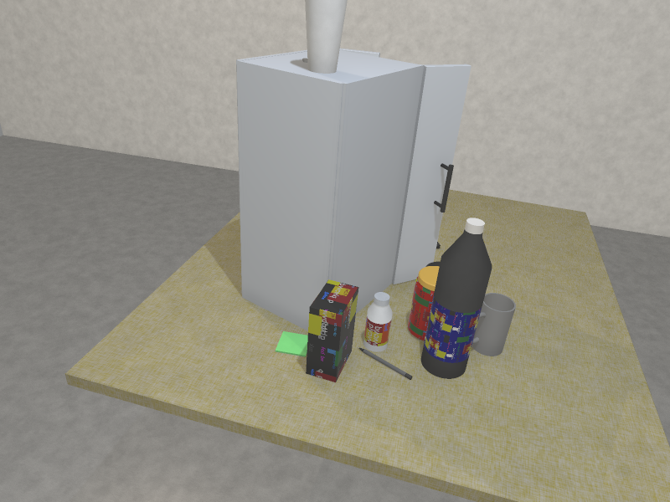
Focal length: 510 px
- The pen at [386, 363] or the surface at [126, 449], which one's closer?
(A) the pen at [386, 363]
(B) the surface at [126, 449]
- A
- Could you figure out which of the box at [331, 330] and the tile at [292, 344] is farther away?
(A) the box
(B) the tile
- B
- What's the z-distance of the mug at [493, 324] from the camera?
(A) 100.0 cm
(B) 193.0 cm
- A
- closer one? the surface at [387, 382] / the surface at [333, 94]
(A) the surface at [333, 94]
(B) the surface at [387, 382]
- A
